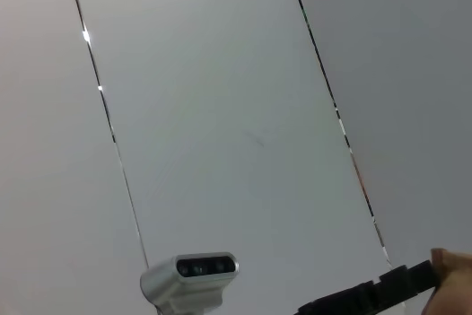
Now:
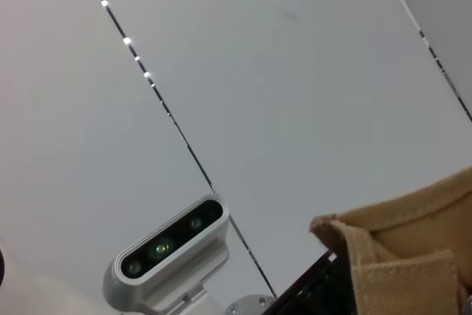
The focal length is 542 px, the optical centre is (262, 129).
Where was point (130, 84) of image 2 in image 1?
[108, 158]
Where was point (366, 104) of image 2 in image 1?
[309, 231]
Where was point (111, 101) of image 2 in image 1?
[86, 169]
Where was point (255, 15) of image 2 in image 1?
[232, 129]
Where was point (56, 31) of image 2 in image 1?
[56, 95]
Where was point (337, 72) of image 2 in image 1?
[290, 196]
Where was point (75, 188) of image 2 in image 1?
[26, 240]
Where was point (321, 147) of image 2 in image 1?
[262, 260]
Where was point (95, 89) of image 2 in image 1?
[75, 154]
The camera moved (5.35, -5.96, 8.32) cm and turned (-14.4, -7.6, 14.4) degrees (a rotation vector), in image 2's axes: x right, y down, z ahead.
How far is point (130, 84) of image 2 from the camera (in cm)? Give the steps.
Same point in image 1: (108, 158)
Lens distortion: small
Corrected for the turn = (108, 158) rotated by (14.4, 7.6, -14.4) degrees = (177, 51)
Shift in x = 177 - 130 = 47 px
Pixels from centre = 177 - 262 = -85 px
Depth = (focal length * move right - pixels from centre * move ahead) / shift = (542 * 5.35 - (-85) * 8.32) / 47 = (2899.7 - (-707.2)) / 47 = 3606.9 / 47 = 76.7 cm
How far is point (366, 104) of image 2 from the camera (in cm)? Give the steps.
Same point in image 1: (309, 231)
Lens distortion: small
Corrected for the turn = (309, 231) rotated by (14.4, 7.6, -14.4) degrees = (388, 71)
Shift in y = 71 - 104 = -33 px
Pixels from centre = 71 - 129 = -58 px
Depth = (focal length * move down - pixels from centre * move ahead) / shift = (542 * (-5.96) - (-58) * 8.32) / (-33) = (-3230.32 - (-482.56)) / (-33) = -2747.76 / (-33) = 83.3 cm
